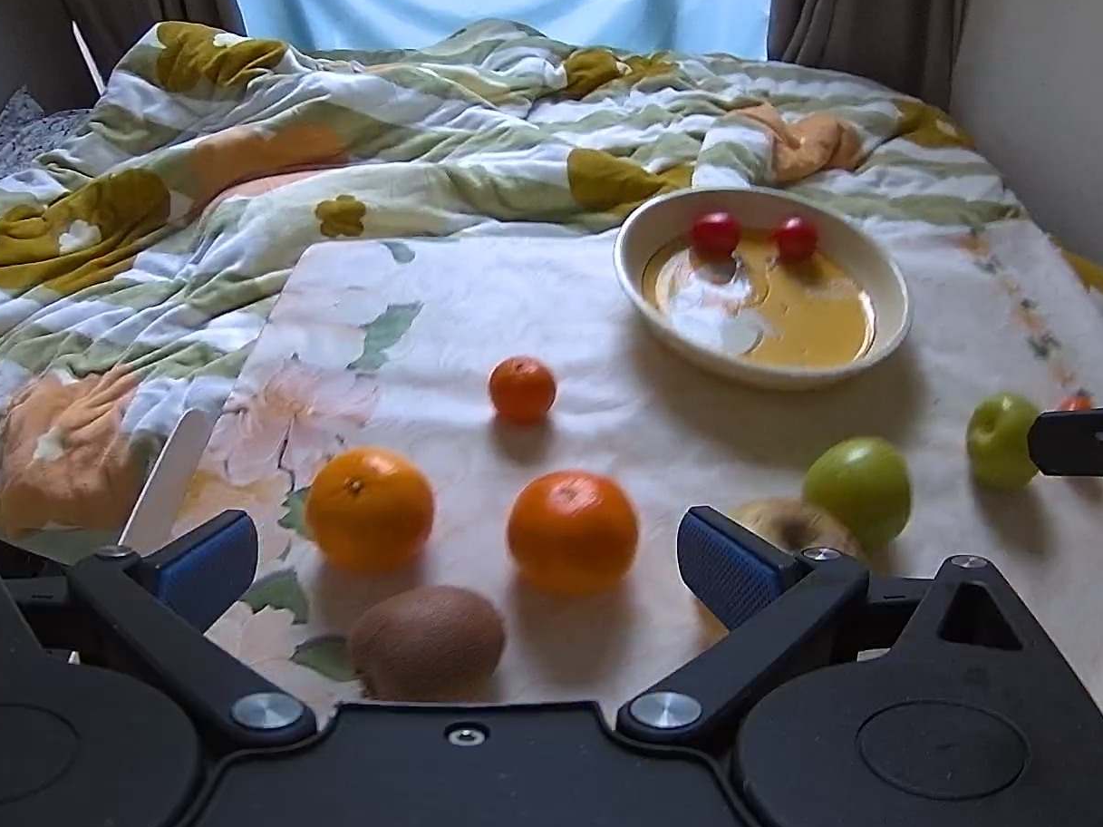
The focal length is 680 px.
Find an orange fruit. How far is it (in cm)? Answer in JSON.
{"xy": [569, 524], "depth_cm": 26.9}
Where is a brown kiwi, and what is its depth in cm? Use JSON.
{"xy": [433, 643], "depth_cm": 23.9}
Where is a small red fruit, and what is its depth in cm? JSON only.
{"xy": [716, 234], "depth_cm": 43.8}
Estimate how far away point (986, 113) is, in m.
1.02
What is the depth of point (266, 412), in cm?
38.5
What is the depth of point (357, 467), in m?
0.29
